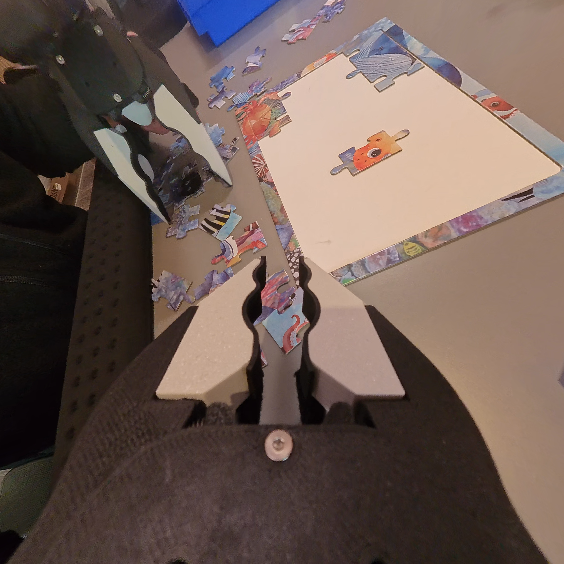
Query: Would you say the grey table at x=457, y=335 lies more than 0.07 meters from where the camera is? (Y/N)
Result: Y.
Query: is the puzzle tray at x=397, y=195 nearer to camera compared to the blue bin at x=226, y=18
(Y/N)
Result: Y.
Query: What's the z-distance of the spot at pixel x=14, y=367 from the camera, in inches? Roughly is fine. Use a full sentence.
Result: The camera sees the spot at pixel x=14, y=367 at a depth of 9 inches.
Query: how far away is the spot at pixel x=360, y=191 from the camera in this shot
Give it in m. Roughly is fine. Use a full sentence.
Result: The estimated depth of the spot at pixel x=360, y=191 from the camera is 0.21 meters.
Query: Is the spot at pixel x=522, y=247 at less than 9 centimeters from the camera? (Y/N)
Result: N.
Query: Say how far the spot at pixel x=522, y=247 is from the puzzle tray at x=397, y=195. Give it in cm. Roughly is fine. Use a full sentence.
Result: In the real scene, the spot at pixel x=522, y=247 and the puzzle tray at x=397, y=195 are separated by 9 centimeters, point to point.
